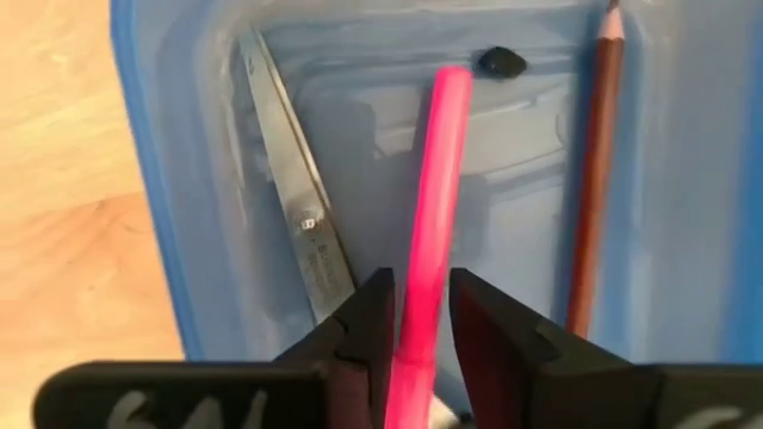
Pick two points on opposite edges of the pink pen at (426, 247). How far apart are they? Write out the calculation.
Actual size ≈ 1.0 cm
Edges: (410, 245), (449, 251)
Size in pixels = √((449 - 410)² + (251 - 245)²) = 39 px
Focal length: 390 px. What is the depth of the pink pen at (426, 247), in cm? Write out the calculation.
Depth = focal length · actual size / size in pixels = 390 · 1.0 / 39 = 10.0 cm
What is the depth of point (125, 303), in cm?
10.2
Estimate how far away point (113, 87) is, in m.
0.09
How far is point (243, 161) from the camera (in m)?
0.10
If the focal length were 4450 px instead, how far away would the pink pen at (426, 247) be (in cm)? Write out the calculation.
Depth = focal length · actual size / size in pixels = 4450 · 1.0 / 39 = 114.1 cm
